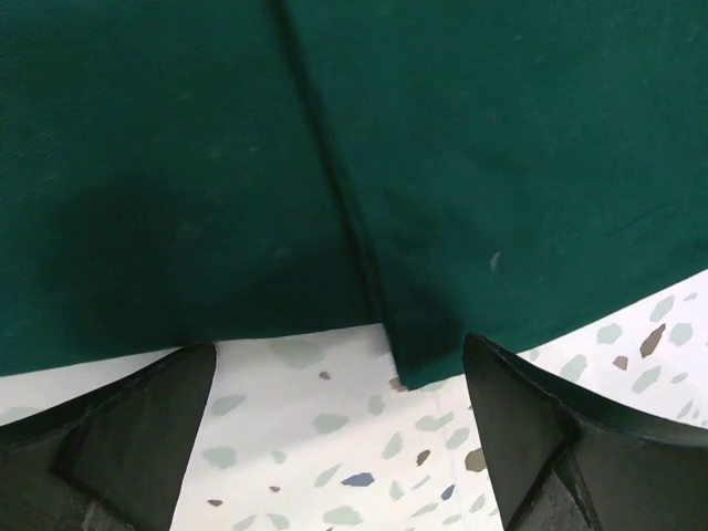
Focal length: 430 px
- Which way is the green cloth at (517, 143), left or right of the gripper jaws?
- Right
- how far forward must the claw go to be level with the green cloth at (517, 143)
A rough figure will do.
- About 4 centimeters
